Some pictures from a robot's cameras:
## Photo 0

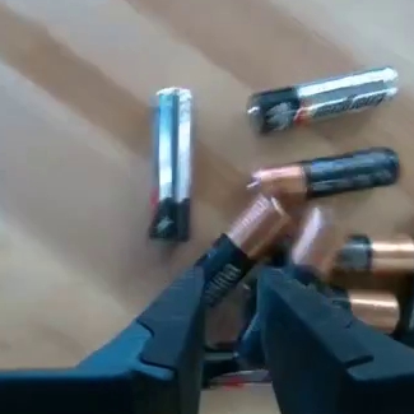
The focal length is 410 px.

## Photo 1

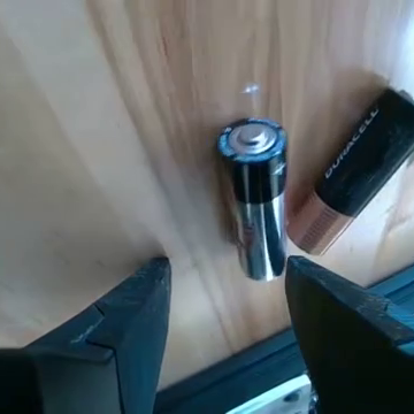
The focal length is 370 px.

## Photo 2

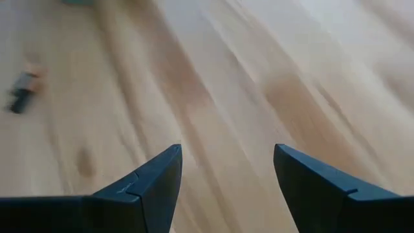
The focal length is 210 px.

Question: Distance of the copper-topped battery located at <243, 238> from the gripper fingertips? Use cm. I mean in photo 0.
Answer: Approximately 3 centimeters.

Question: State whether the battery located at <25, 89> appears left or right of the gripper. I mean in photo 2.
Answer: The battery located at <25, 89>? left.

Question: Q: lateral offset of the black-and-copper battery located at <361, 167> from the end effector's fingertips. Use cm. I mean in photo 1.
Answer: 3 centimeters right, roughly.

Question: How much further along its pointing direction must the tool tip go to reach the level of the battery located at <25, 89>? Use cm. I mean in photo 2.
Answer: Something like 15 centimeters.

